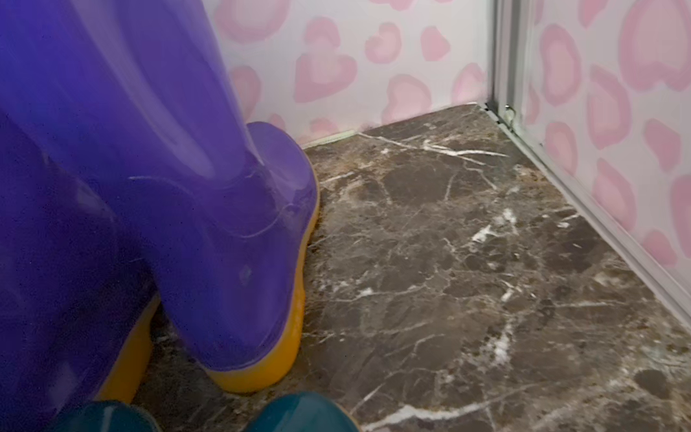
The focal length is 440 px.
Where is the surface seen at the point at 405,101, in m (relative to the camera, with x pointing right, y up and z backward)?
(0.070, 0.120, -0.490)

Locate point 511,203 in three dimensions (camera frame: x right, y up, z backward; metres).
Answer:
(0.134, 0.009, -0.338)

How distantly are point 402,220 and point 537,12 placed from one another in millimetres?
249

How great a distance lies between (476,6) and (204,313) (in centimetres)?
39.1

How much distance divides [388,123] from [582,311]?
1.000 ft

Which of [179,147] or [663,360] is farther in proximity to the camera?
[663,360]

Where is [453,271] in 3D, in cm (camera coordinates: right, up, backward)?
(7.7, -3.6, -29.8)

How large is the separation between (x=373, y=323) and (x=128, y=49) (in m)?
0.196

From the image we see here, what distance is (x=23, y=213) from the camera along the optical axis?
0.218 meters

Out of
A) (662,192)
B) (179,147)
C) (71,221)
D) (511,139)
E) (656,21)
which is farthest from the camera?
(511,139)

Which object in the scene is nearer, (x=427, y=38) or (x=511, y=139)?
(x=511, y=139)

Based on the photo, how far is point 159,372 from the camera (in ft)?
0.949

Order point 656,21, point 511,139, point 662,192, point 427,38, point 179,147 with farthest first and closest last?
point 427,38 > point 511,139 > point 662,192 > point 656,21 > point 179,147

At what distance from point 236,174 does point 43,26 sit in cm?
9.8

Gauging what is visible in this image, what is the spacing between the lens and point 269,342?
24.6cm

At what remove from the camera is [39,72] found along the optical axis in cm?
13.2

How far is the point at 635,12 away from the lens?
0.300 m

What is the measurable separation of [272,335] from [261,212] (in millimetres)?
65

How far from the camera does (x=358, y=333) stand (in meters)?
0.278

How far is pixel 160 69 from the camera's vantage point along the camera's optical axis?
0.168m

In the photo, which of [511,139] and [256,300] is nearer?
[256,300]

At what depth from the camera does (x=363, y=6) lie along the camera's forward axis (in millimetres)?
428

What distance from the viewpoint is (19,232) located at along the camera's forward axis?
0.215m
